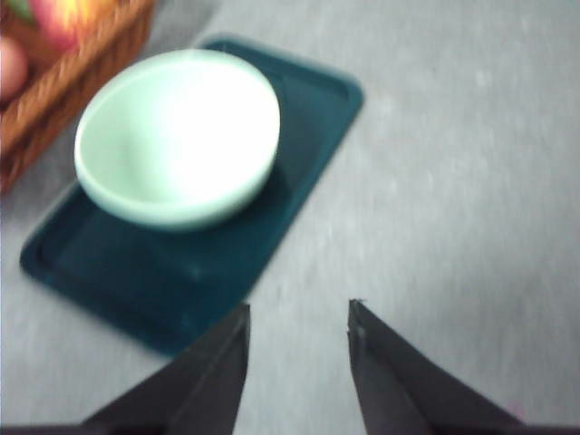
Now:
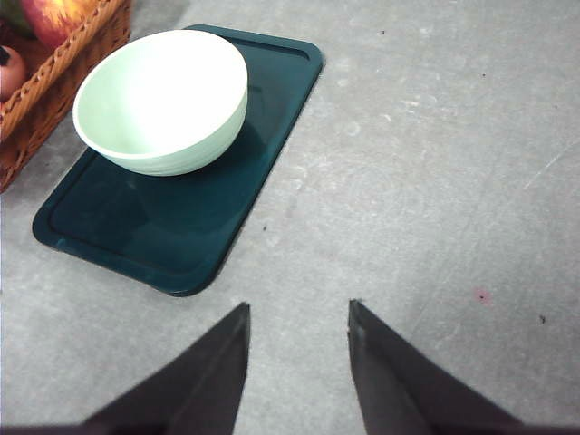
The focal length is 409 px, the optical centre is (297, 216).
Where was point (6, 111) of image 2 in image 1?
[3, 123]
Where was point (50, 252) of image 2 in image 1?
[37, 287]
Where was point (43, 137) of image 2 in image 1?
[42, 147]
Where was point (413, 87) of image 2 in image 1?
[462, 143]
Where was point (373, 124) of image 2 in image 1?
[413, 182]
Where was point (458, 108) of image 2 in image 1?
[510, 176]
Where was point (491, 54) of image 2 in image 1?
[553, 116]
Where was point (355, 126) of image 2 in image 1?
[392, 181]
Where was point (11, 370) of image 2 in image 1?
out of view
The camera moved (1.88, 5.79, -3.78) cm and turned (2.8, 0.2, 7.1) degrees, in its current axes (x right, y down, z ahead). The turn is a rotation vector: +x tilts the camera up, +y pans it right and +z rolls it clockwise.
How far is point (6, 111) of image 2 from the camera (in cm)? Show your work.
Same point in image 1: (3, 123)
Lens distortion: small
Corrected for the turn = (3, 123) rotated by (-2.8, -0.2, -7.1) degrees = (-5, 180)
Parallax in y = 180 - 111 = 69 px
Pixels from centre = 180 - 216 = -36 px
Depth = (focal length · move down - pixels from centre · move ahead) / parallax = (409 · 5.79 - (-36) · (-3.78)) / 69 = (2368.11 - 136.08) / 69 = 2232.03 / 69 = 32.3 cm
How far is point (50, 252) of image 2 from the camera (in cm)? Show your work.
Same point in image 1: (37, 287)
Lens distortion: small
Corrected for the turn = (37, 287) rotated by (-2.8, -0.2, -7.1) degrees = (44, 340)
Parallax in y = 340 - 252 = 88 px
Pixels from centre = 340 - 216 = 124 px
Depth = (focal length · move down - pixels from centre · move ahead) / parallax = (409 · 5.79 - 124 · (-3.78)) / 88 = (2368.11 - (-468.72)) / 88 = 2836.83 / 88 = 32.2 cm
